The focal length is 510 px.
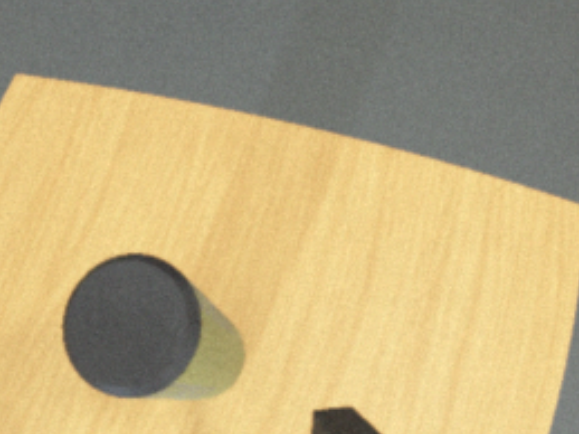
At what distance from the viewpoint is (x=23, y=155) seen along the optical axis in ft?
1.140

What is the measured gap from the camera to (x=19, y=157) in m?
0.347

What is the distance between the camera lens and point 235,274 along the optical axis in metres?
0.310

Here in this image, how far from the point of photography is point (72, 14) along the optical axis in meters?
0.395

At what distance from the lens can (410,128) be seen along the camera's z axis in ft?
1.112

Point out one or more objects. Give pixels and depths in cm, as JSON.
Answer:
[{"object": "can", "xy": [148, 334], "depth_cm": 16.6}]

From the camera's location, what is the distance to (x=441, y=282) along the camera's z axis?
0.303 meters
